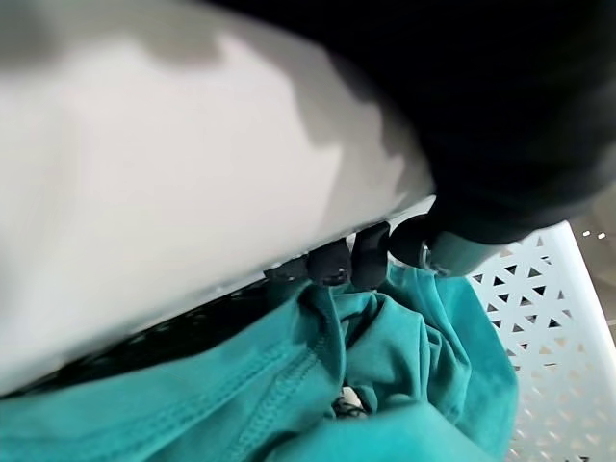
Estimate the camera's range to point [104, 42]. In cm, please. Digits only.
4.4
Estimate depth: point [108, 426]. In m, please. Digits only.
0.066
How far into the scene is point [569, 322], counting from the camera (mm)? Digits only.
171
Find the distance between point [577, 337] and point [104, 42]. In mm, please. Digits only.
233
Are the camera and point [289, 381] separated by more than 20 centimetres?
no
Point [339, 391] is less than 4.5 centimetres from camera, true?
no
